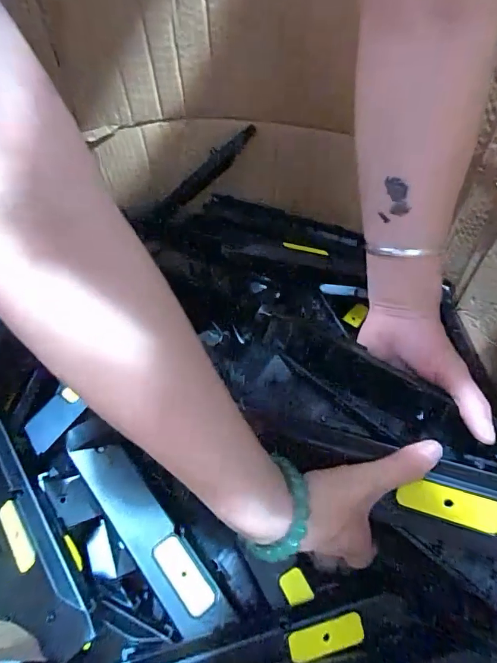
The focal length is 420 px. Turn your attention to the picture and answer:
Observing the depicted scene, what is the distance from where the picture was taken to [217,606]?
340 millimetres

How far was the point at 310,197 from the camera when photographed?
1.951 ft

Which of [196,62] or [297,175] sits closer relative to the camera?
[196,62]

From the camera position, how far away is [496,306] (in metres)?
0.493

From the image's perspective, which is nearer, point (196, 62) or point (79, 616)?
point (79, 616)

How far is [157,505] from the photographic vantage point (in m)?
0.373

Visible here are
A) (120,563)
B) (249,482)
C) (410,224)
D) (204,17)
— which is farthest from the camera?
(204,17)

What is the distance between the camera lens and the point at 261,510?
0.223 m

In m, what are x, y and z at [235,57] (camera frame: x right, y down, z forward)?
(-0.015, -0.307, 0.467)

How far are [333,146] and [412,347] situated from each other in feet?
1.219

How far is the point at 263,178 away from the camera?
0.588 meters

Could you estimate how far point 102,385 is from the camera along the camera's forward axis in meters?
0.190

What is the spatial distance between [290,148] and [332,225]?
12.0 cm

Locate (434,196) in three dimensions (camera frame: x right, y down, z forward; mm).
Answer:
(128, -93, 286)

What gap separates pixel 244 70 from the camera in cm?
47.7

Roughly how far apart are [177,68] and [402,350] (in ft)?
1.332

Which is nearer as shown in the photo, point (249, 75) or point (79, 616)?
point (79, 616)

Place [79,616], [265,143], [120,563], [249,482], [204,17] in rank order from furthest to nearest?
[265,143]
[204,17]
[120,563]
[79,616]
[249,482]

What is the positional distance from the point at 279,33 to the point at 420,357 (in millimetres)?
373

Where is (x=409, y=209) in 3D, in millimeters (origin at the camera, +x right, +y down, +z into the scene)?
(112, -85, 289)

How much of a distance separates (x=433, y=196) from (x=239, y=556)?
335 mm

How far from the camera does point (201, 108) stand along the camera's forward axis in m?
0.517

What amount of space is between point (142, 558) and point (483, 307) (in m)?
0.464
